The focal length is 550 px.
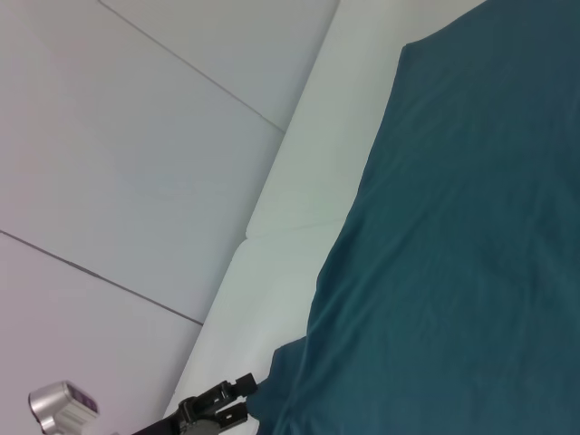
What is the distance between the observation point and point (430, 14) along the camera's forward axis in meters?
0.759

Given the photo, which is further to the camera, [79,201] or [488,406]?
[79,201]

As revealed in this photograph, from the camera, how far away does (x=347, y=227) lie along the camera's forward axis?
2.109 feet

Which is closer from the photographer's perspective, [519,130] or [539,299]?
[539,299]

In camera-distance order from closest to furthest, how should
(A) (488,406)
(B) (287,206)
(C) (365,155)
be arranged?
(A) (488,406) → (C) (365,155) → (B) (287,206)

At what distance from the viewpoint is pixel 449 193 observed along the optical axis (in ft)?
1.772

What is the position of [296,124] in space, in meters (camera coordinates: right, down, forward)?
(0.002, -0.167, 0.965)

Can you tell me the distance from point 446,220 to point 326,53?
0.594 m

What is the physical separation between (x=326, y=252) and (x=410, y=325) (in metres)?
0.200

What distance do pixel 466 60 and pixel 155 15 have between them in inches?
20.44

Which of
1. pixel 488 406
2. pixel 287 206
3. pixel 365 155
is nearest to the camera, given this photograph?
pixel 488 406

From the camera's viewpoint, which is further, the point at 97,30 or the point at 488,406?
the point at 97,30

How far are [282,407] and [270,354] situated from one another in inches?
3.72

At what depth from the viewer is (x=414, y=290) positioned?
51.3 cm

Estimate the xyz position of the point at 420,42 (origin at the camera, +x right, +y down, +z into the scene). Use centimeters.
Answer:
(16.4, -23.2, 72.4)

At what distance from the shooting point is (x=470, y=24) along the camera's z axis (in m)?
0.659

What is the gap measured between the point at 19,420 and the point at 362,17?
81.8 cm

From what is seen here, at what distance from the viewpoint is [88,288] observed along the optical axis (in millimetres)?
799

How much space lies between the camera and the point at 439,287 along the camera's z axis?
1.600 ft

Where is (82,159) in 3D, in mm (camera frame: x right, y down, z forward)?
(-314, -87, 813)

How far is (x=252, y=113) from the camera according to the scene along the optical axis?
975 mm

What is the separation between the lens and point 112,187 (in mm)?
832

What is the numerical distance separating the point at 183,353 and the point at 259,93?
46.6cm
